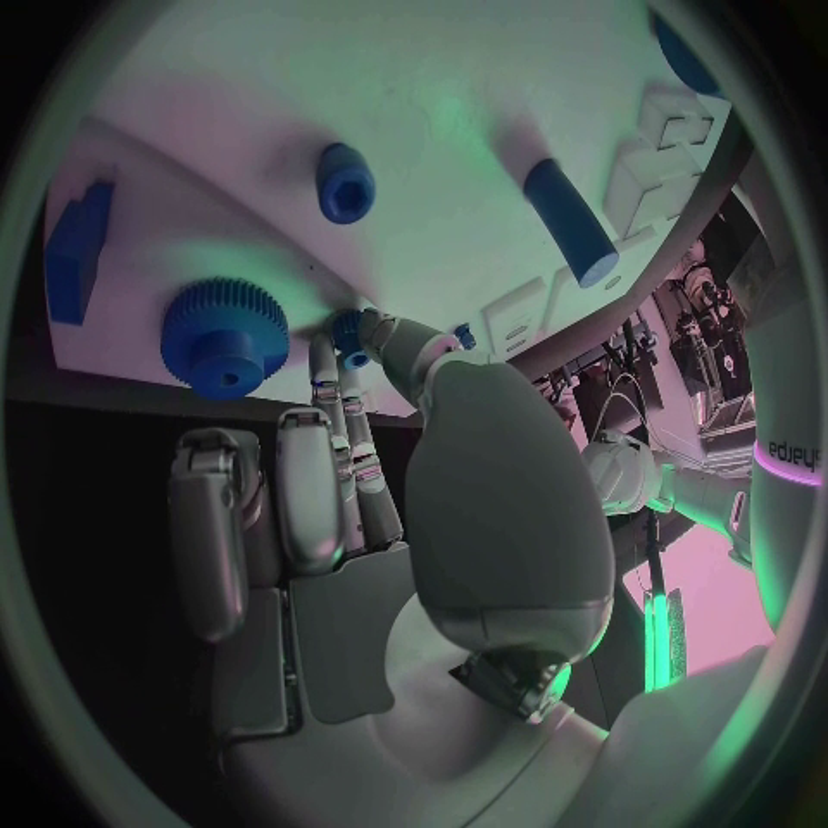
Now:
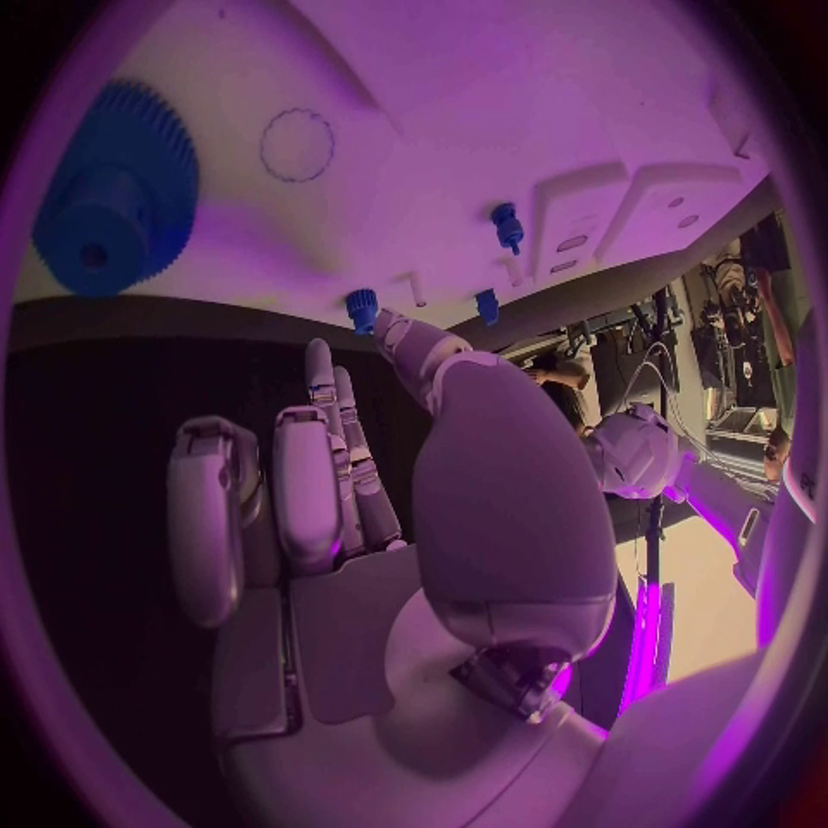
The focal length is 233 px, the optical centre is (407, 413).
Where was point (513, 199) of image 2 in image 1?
[467, 321]
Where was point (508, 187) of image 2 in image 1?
[462, 316]
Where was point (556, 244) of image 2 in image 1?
[504, 336]
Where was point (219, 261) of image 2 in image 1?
[280, 377]
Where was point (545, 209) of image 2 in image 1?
[489, 323]
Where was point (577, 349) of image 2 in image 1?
[560, 393]
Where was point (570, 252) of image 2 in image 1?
[517, 337]
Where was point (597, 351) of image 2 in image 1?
[579, 390]
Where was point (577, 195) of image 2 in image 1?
[509, 309]
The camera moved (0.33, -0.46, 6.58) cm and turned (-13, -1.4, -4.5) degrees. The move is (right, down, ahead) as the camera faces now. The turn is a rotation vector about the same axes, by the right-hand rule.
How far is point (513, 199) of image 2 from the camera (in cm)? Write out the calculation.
Match in image 1: (467, 321)
Lens distortion: too large to triangulate
Estimated depth ≈ 9.5 cm
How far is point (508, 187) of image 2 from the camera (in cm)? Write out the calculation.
Match in image 1: (462, 316)
Lens distortion: too large to triangulate
Estimated depth ≈ 8.7 cm
